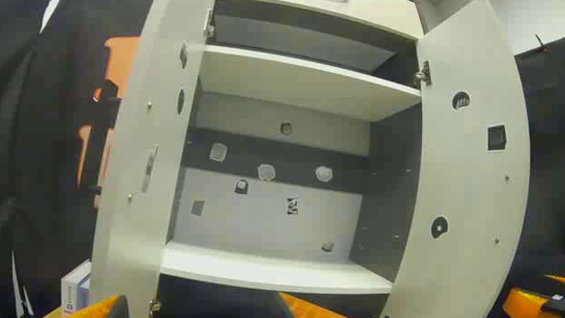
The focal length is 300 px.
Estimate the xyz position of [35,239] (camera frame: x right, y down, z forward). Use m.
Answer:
(-0.827, 0.332, 0.693)

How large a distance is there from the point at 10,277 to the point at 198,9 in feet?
3.58

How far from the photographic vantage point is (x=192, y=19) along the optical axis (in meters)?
0.35

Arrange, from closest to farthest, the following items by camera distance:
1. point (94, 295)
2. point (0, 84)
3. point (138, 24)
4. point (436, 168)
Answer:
1. point (94, 295)
2. point (436, 168)
3. point (0, 84)
4. point (138, 24)

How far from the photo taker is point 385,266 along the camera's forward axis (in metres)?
0.59

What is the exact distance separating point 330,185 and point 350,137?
0.17 meters

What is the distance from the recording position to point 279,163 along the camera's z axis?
0.77 meters

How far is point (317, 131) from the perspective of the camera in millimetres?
800

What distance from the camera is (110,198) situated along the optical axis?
201mm

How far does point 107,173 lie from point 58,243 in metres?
0.92

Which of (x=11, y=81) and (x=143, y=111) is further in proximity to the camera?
(x=11, y=81)

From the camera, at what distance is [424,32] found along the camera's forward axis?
612 millimetres

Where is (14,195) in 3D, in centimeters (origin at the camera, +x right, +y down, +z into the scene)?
(-89.6, 14.8, 66.3)

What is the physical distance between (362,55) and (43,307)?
1.43 metres

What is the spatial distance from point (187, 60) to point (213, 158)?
0.39 meters

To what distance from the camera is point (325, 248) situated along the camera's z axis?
77.5 cm

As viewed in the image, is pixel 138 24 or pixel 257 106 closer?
pixel 257 106

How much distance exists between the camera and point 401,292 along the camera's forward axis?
47.4 cm

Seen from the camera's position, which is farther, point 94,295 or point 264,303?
point 264,303

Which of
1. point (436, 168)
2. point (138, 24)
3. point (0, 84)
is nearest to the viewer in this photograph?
point (436, 168)

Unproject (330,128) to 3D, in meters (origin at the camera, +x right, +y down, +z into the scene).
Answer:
(0.137, -0.097, 0.809)

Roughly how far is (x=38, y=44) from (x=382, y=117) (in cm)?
132.5

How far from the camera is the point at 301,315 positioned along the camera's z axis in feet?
0.40
